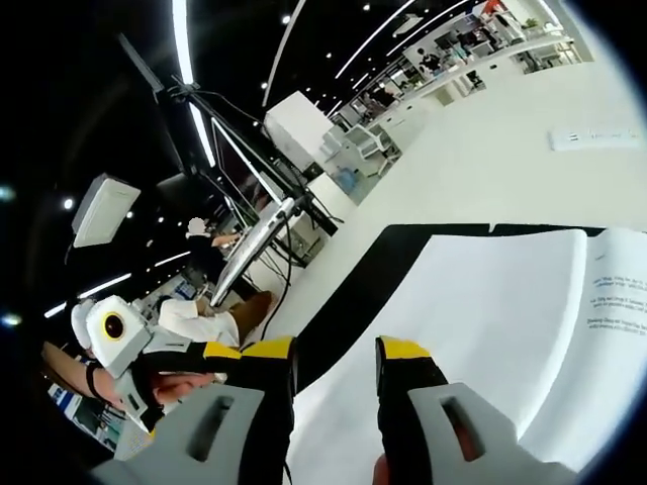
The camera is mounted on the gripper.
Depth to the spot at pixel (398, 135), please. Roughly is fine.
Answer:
2.4 m
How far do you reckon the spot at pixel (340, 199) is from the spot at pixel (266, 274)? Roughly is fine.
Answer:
0.9 m
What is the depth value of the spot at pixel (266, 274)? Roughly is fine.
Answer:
1.7 m
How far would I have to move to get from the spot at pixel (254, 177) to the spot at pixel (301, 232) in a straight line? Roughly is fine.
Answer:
1.7 m
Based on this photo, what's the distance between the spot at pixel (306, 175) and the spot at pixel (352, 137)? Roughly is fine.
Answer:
1.7 m
